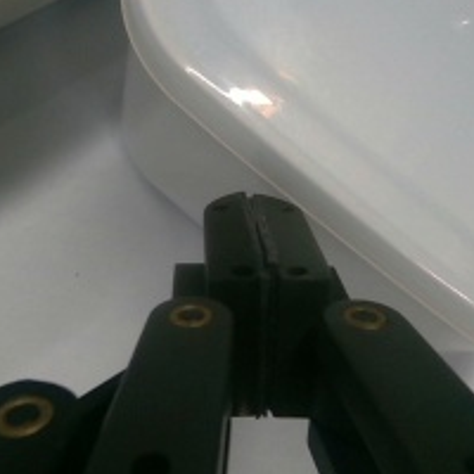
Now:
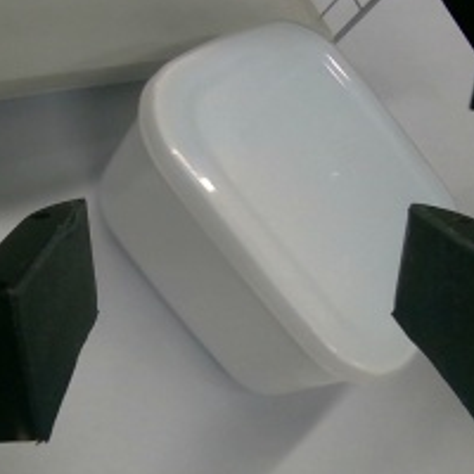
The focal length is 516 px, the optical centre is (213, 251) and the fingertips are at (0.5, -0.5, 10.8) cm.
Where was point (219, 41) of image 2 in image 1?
out of view
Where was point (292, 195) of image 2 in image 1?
[395, 78]
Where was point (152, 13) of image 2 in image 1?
out of view
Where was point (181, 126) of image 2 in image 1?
[190, 22]
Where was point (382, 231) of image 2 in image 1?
out of view
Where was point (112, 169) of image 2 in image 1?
[128, 102]
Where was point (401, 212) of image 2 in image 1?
out of view
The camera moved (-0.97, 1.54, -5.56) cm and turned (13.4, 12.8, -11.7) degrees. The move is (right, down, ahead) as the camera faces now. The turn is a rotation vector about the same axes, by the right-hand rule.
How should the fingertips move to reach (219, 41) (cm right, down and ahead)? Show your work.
Match in image 1: out of view, so can't triangulate
Depth by eye ~ 17.7 cm
Right of the camera = (x - centre x) * depth / focal length = (219 - 213) * 17.7 / 516 = 0.2 cm
Down from the camera = (y - centre y) * depth / focal length = (41 - 251) * 17.7 / 516 = -7.2 cm
From the fingertips = (right, down, depth) - fingertips = (0.2, -7.2, 17.7) - (0.5, -0.5, 10.8) = (-0.3, -6.7, 6.9) cm
Would the fingertips close on that exact spot? no
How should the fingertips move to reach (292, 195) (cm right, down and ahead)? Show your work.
Match in image 1: (395, 78)
Lens distortion: small
With the camera's turn undone = (395, 78) rotated by (-13.4, -12.8, 11.7) degrees = (285, 235)
Disparity in y = 235 - 195 = 40 px
Pixels from centre = 235 - 251 = -16 px
Depth = (focal length * move down - pixels from centre * move ahead) / disparity = (516 * 1.54 - (-16) * (-5.56)) / 40 = (794.64 - 88.96) / 40 = 705.68 / 40 = 17.6 cm
Right of the camera = (x - centre x) * depth / focal length = (292 - 213) * 17.6 / 516 = 2.7 cm
Down from the camera = (y - centre y) * depth / focal length = (195 - 251) * 17.6 / 516 = -1.9 cm
From the fingertips = (right, down, depth) - fingertips = (2.7, -1.9, 17.6) - (0.5, -0.5, 10.8) = (2.2, -1.4, 6.8) cm
Would the fingertips close on that exact spot? no
